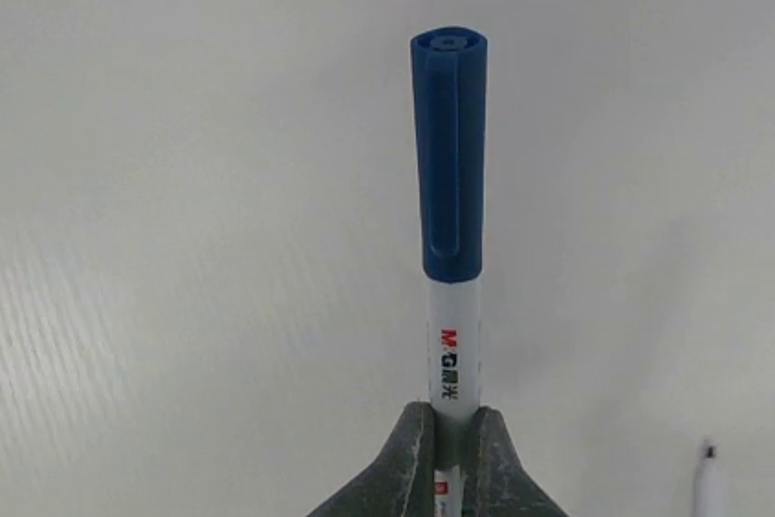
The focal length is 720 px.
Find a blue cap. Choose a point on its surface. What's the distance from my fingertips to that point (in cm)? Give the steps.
Where the fingertips would meet: at (496, 427), depth ≈ 14.9 cm
Blue cap: at (449, 55), depth ≈ 10.8 cm
Forward = object depth − fingertip depth = 10.8 − 14.9 = -4.1 cm
Right of the fingertips ≈ -0.7 cm
Down from the fingertips ≈ -6.1 cm
Total distance = √(forward² + right² + down²) = √((-4.1)² + (-0.7)² + (-6.1)²) = 7.4 cm
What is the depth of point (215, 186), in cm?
23.8
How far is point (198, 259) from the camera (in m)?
0.236
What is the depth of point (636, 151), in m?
0.255
